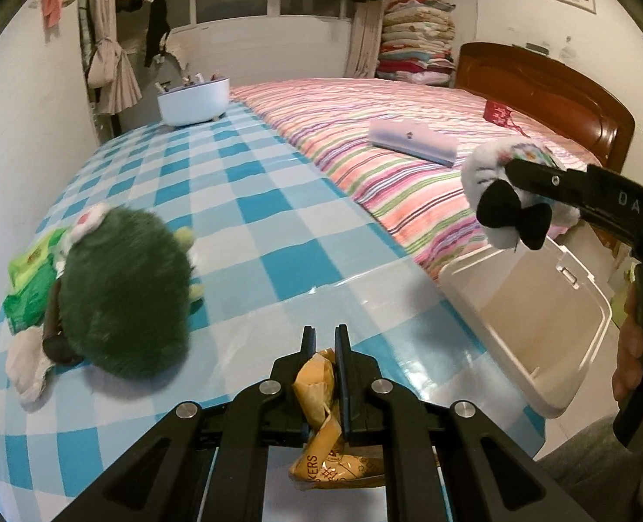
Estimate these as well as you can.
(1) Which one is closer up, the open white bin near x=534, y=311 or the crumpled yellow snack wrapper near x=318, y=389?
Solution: crumpled yellow snack wrapper
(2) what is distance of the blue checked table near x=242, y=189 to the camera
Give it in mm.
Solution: 325
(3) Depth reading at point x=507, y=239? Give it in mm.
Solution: 133
